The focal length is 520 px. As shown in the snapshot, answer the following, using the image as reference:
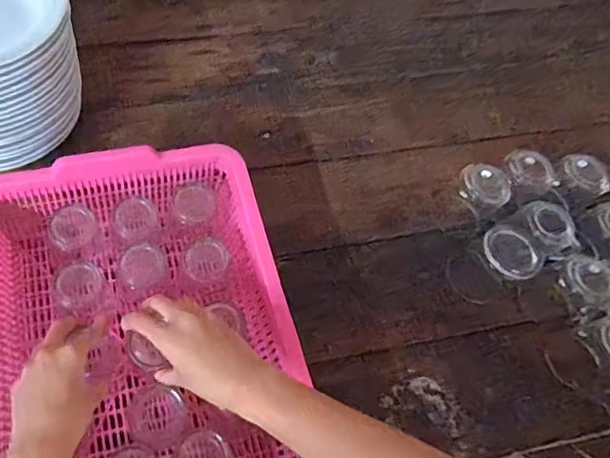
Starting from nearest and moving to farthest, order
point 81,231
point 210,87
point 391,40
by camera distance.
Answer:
point 81,231 < point 210,87 < point 391,40

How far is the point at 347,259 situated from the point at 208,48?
41.8 cm

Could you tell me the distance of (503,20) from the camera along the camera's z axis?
995mm

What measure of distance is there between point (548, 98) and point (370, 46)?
31.1 centimetres

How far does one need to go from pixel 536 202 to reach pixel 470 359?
0.724ft

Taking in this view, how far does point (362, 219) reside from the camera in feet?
2.463

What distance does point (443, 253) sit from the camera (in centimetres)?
75.1

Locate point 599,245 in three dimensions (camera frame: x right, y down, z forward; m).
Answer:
(0.350, 0.016, 0.724)

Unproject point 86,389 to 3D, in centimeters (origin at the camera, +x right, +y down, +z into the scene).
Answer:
(-18.8, 13.7, 43.0)

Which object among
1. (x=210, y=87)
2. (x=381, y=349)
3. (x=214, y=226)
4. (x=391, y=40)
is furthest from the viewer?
(x=391, y=40)

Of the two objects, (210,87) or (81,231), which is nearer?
(81,231)

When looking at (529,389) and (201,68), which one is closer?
(529,389)

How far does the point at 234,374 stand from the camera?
0.417 meters

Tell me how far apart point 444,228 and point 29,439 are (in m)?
0.583

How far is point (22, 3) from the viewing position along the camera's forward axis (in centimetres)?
56.1

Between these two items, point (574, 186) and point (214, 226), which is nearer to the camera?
point (214, 226)

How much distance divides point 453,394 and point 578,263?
0.229 metres

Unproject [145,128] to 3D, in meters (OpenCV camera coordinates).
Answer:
(-0.241, -0.152, 0.747)

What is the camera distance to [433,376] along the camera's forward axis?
673 mm

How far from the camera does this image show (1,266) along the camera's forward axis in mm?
543

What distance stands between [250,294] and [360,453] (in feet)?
0.809

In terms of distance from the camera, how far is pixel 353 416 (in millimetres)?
395

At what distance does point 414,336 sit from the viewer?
68.8 cm
